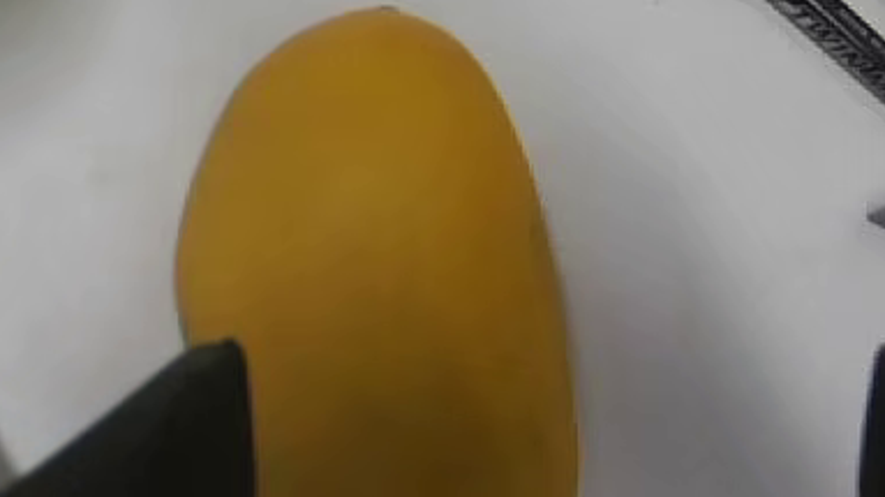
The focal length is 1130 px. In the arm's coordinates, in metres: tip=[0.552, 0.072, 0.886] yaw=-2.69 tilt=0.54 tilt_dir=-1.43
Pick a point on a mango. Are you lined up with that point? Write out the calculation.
Mango: pixel (380, 350)
Spot straight below the gripper: (474, 396)
Gap right in the image ≈ -0.015 m
Gap up in the image ≈ 0.007 m
Image right, in the arm's axes = (cos(yaw), sin(yaw)) = (cos(-2.69), sin(-2.69)) = (-0.900, -0.436)
Image up, in the arm's axes = (-sin(yaw), cos(yaw)) = (0.436, -0.900)
Move = gap right * image right + gap up * image up = -0.015 * (-0.900, -0.436) + 0.007 * (0.436, -0.900) = (0.017, 0.000) m
Target = tip + move = (0.552, 0.072) + (0.017, 0.000) = (0.569, 0.072) m
Distance to move = sqrt(0.017^2 + 0.000^2) = 0.017 m
Lined up (within 0.02 m)? 0.017 < 0.02, so yes
